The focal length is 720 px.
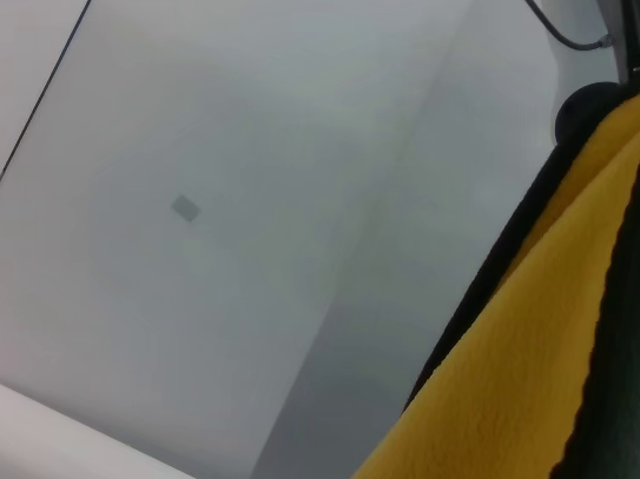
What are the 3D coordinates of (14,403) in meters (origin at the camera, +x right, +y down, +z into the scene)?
(-0.324, 0.174, 0.763)

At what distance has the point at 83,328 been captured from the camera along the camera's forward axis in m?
0.81

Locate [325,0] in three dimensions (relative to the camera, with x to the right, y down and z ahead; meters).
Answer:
(0.007, -0.275, 0.828)

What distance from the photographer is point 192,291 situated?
81.7 centimetres

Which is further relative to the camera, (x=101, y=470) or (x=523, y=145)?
(x=523, y=145)

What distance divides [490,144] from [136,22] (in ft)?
1.41

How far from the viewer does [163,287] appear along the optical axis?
0.81 m

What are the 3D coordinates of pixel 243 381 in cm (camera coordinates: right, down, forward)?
(-8.8, 16.4, 82.1)

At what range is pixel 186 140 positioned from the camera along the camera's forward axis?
2.667 ft

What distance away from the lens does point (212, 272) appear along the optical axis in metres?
0.82

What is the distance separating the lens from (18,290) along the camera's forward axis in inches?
31.45

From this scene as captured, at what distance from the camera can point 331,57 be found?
2.724ft

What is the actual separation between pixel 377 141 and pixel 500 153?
14.9 cm

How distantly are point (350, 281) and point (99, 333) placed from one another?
0.956ft

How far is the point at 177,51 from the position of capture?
80.8cm

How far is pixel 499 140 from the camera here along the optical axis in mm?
862

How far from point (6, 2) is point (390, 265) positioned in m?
0.48

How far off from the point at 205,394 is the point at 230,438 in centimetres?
5.7

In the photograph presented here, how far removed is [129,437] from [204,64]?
430 mm
